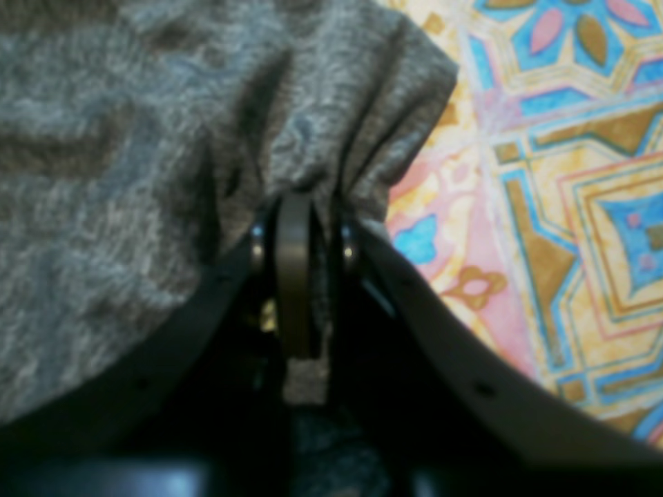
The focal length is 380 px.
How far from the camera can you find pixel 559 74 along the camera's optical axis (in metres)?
0.129

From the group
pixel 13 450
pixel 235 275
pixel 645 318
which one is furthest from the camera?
pixel 645 318

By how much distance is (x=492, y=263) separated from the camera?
4.80 inches

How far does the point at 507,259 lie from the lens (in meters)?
0.122

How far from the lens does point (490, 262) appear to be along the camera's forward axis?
12.2cm

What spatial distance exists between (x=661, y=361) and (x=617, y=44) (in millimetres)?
104

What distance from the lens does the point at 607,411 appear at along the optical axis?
0.118 metres

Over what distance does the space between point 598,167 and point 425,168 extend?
5.6cm

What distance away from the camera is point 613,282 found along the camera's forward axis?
0.122 metres

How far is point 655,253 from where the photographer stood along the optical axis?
0.405ft

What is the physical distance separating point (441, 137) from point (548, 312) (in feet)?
0.212

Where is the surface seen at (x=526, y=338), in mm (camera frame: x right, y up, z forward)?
(60, -28, 120)

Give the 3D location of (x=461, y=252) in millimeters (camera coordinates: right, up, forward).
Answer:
(41, -1, 122)

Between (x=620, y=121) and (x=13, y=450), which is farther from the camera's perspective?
(x=620, y=121)

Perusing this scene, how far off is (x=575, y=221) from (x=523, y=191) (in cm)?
1.9

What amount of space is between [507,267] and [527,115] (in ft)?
0.166

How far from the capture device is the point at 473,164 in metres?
0.125

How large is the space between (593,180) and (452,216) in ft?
0.154

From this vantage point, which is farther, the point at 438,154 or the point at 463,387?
the point at 438,154

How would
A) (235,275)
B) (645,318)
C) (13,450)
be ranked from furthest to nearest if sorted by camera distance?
(645,318)
(235,275)
(13,450)

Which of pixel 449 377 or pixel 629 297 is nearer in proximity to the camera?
pixel 449 377

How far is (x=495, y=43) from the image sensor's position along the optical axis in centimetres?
12.9

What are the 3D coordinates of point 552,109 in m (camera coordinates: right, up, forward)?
(0.072, 0.046, 0.127)
